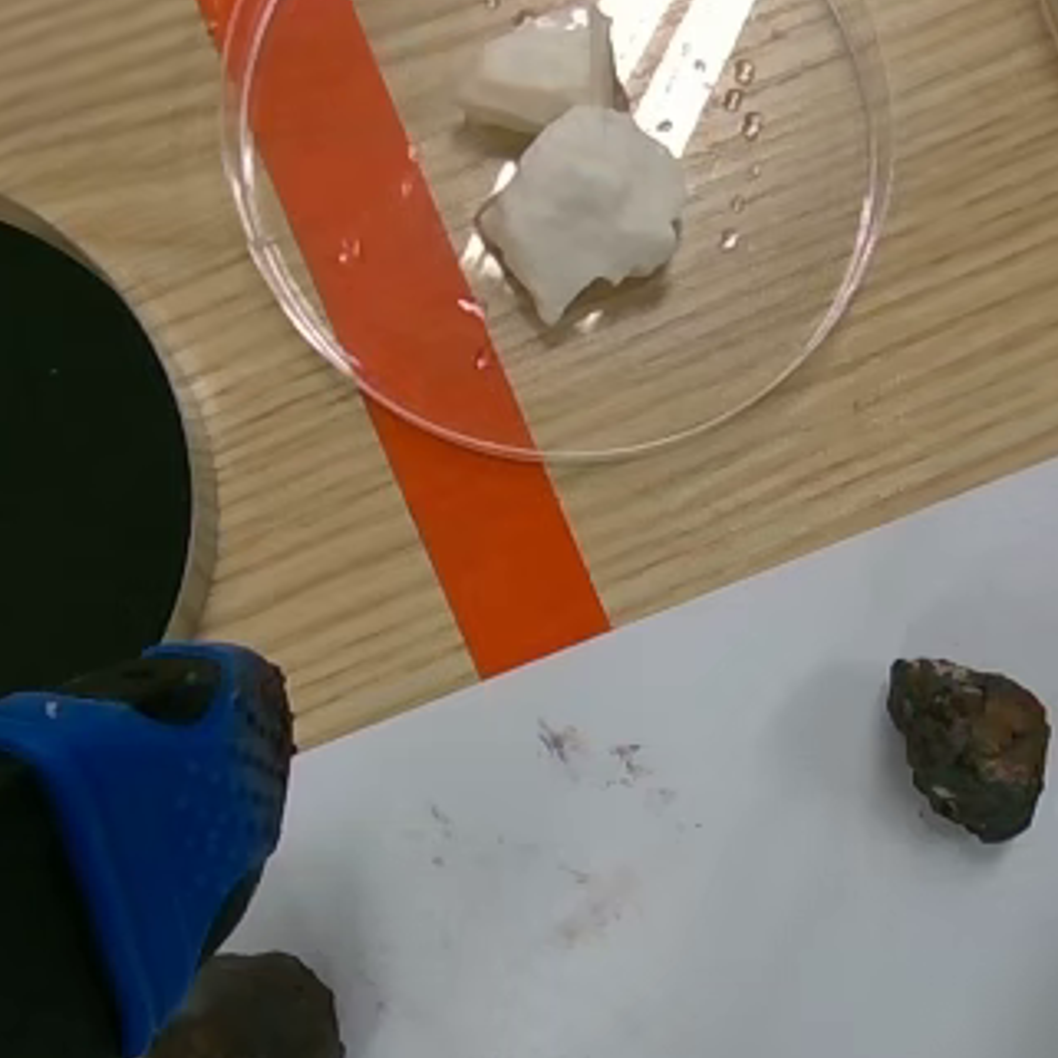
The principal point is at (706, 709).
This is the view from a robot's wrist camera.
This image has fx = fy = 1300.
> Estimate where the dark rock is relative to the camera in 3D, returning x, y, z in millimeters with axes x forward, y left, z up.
(173, -35, -5)
